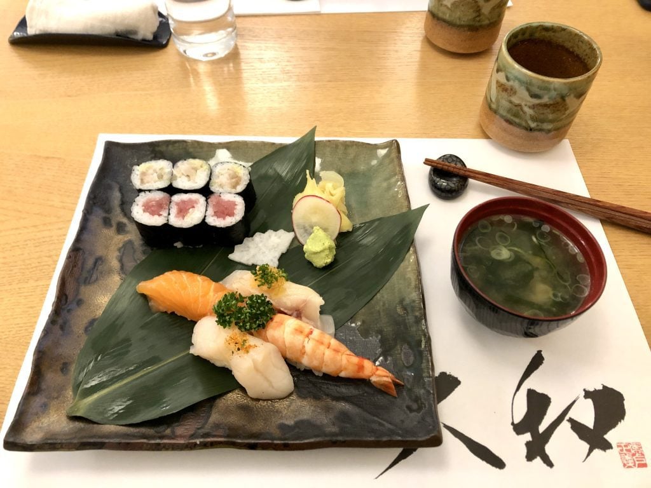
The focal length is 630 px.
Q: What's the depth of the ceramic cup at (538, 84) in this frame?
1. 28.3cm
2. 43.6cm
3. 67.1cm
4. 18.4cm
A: 2
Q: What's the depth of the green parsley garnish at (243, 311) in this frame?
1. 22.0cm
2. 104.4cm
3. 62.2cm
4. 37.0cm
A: 4
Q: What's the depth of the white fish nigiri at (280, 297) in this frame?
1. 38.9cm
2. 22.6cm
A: 1
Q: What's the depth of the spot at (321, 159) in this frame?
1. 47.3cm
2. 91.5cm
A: 1
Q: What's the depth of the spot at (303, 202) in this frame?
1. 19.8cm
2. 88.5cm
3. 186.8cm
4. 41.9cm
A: 4
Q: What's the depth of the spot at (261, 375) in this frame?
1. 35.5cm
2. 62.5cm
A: 1
